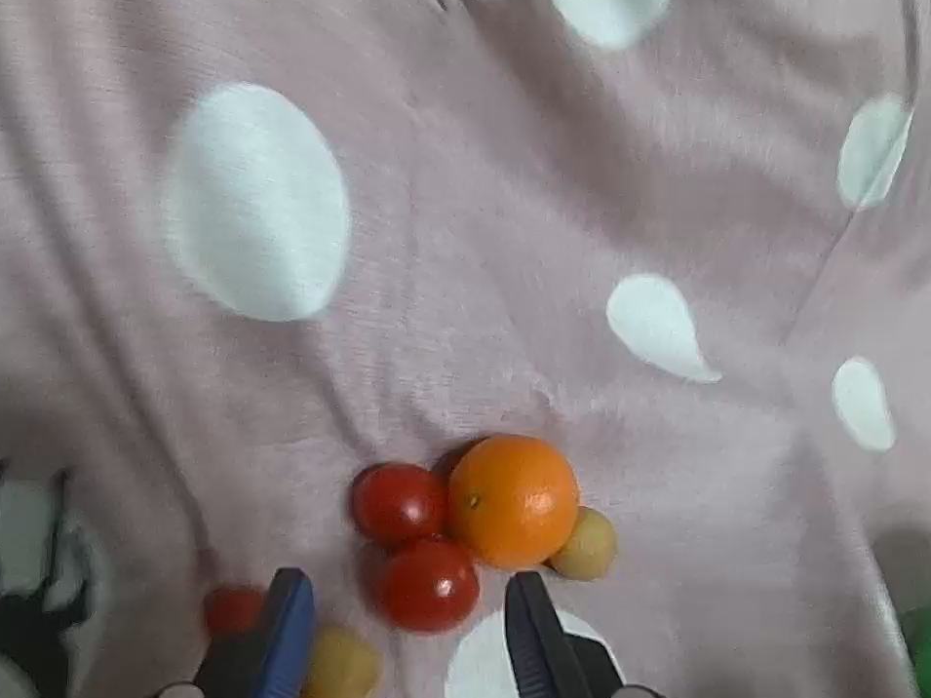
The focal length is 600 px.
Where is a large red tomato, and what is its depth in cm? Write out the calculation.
Location: (429, 585)
Edge pixels: (376, 584), (479, 584)
Span in the image = 479 − 376 = 103 px
Actual span ≈ 3.2 cm
Distance = focal length × actual span / span in the image = 600 × 3.2 / 103 = 18.6 cm
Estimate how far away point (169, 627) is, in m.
0.135
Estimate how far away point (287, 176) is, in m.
0.164
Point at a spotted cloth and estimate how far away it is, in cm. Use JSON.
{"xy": [218, 158], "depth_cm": 15.3}
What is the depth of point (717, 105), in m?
0.202
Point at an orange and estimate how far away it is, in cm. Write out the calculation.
Location: (511, 488)
Edge pixels: (448, 502), (578, 502)
Span in the image = 578 − 448 = 130 px
Actual span ≈ 4.3 cm
Distance = focal length × actual span / span in the image = 600 × 4.3 / 130 = 19.8 cm
